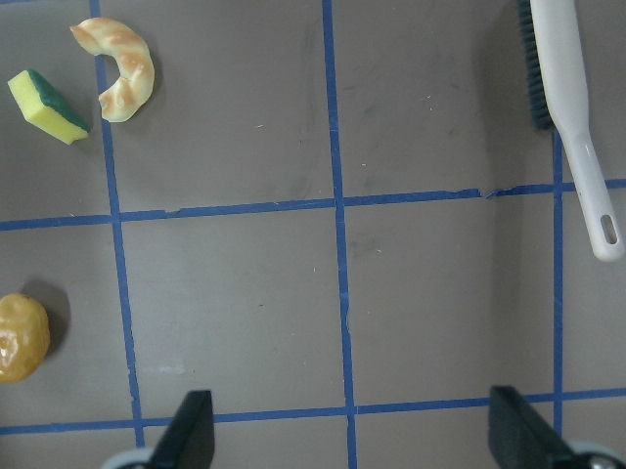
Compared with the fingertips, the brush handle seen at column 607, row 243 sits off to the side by 252 mm right.
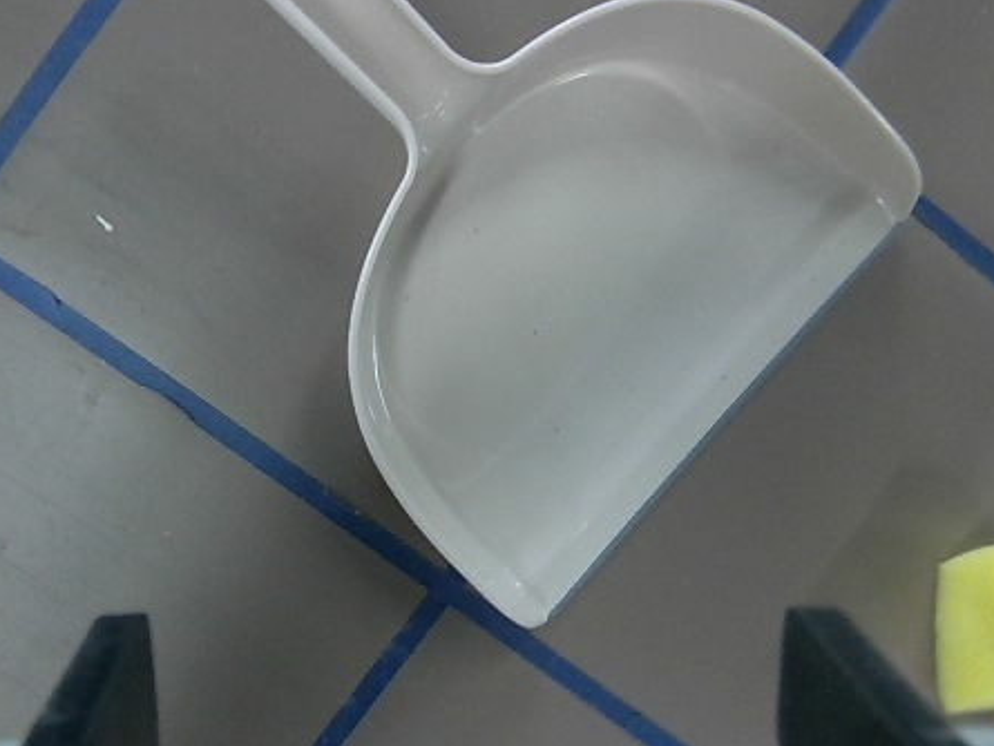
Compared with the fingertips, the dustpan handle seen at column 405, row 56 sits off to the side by 11 mm left.
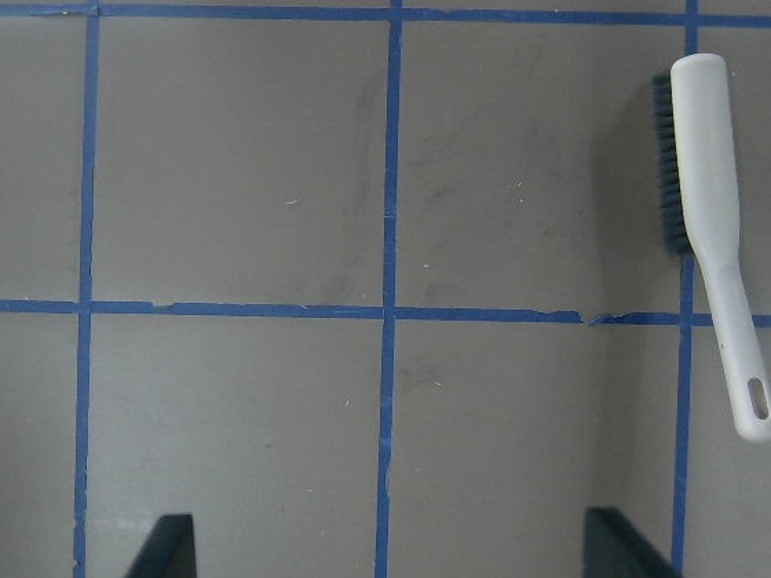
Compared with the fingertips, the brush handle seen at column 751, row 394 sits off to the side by 262 mm right.
